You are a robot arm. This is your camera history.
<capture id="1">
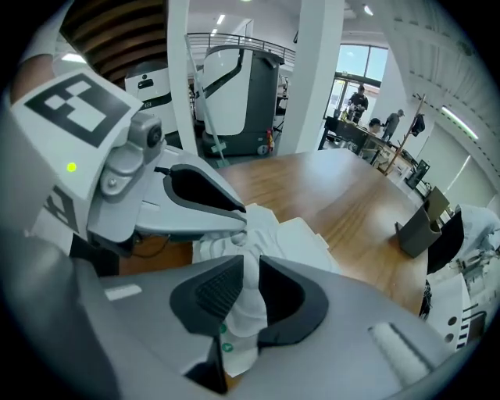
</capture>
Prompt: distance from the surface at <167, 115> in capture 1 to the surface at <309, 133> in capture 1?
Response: 1.348m

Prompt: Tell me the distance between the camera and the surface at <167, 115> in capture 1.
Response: 0.874m

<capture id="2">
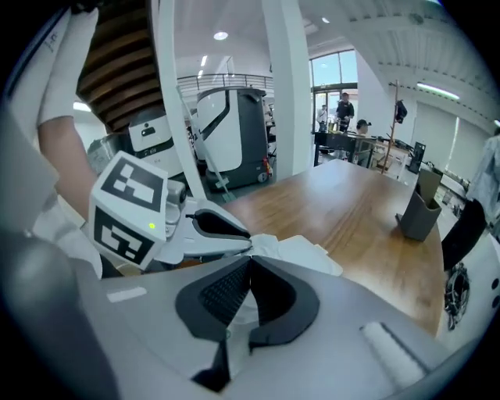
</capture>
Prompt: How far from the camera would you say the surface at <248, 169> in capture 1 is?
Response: 0.306m

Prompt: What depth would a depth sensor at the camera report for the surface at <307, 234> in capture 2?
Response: 0.234m

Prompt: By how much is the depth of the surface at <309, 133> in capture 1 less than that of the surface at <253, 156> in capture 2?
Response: 0.396m

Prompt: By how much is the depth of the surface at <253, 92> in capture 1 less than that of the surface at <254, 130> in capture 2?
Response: 0.284m

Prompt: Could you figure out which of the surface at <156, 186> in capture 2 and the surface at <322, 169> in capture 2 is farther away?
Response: the surface at <322, 169> in capture 2

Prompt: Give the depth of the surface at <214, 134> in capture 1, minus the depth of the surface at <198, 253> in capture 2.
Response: 0.650m

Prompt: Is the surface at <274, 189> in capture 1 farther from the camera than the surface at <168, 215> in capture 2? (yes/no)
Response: yes

